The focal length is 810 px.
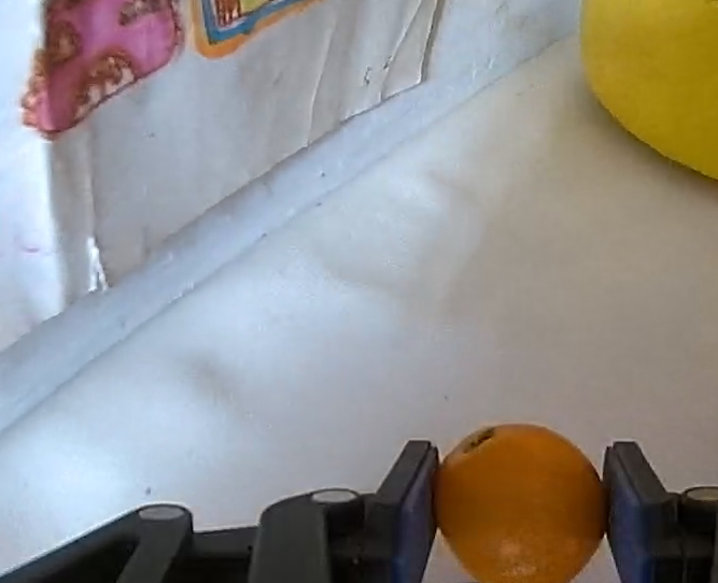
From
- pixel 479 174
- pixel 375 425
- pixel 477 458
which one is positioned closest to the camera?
pixel 477 458

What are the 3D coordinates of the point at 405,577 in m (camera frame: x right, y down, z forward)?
(0.005, 0.040, 0.108)

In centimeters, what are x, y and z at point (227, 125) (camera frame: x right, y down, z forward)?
(-4.0, -4.8, 23.0)

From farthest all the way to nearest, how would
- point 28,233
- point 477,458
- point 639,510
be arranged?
point 28,233
point 477,458
point 639,510

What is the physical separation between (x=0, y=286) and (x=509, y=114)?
0.254 metres

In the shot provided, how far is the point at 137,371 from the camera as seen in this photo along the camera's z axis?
0.226 metres

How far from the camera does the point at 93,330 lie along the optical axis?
8.62 inches

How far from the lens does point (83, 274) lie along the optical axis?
0.200m

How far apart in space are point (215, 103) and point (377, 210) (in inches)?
3.65

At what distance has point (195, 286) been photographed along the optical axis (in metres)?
0.254

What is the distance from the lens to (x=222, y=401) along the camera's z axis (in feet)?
0.730

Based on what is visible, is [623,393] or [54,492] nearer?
[54,492]

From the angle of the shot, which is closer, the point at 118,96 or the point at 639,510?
the point at 639,510

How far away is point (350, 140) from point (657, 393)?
145mm

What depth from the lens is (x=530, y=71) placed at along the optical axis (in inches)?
15.58

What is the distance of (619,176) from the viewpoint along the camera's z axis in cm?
33.4

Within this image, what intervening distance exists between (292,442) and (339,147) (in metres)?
0.123

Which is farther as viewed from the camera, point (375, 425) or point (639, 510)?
point (375, 425)

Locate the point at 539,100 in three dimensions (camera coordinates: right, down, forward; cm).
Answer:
(8.7, -9.4, 37.7)

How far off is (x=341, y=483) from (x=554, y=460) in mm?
86

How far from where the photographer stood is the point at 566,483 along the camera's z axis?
133mm

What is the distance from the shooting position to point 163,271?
0.237 m

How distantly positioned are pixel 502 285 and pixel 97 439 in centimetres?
14.4
